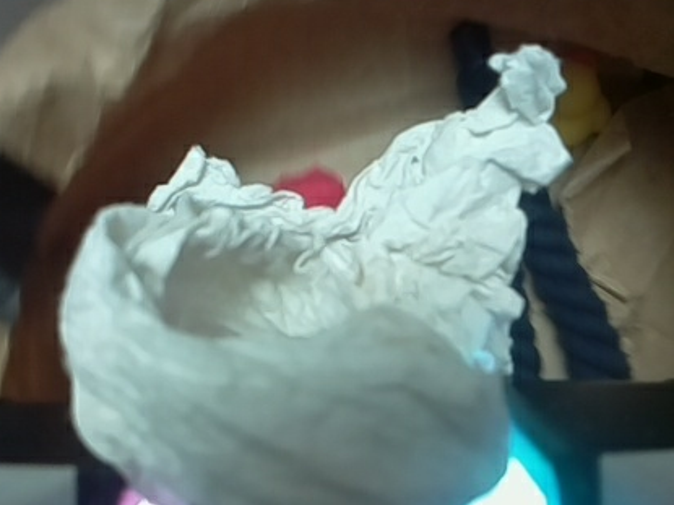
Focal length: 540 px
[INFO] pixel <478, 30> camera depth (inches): 7.2
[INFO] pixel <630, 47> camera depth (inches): 5.9
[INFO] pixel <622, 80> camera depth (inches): 7.2
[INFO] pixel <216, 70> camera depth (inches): 6.8
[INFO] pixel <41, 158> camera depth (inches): 4.4
